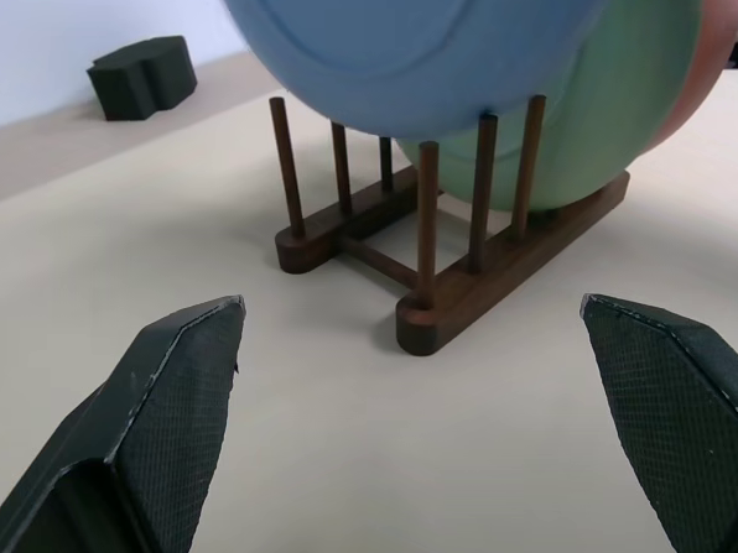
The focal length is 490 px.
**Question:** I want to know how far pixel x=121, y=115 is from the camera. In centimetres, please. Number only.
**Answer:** 51.0

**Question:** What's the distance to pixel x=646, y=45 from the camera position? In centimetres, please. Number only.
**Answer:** 19.0

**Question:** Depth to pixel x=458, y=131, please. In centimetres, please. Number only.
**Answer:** 20.7

